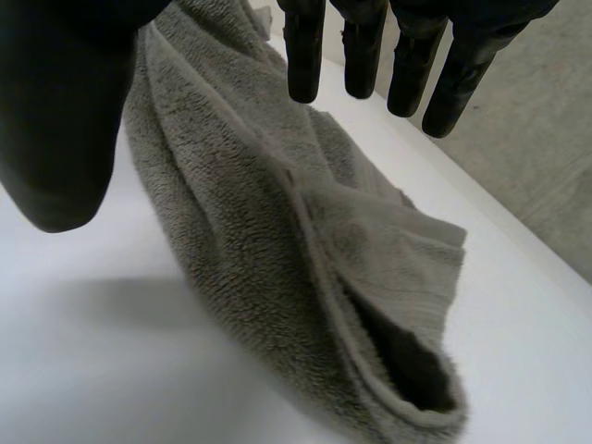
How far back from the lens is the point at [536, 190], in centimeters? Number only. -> 61.4
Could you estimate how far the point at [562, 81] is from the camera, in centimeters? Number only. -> 59.2
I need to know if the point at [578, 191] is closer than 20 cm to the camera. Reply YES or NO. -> NO
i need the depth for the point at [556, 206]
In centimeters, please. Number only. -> 59.1
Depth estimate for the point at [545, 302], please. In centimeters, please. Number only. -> 38.7
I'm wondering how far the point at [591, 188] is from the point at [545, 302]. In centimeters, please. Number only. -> 29.1
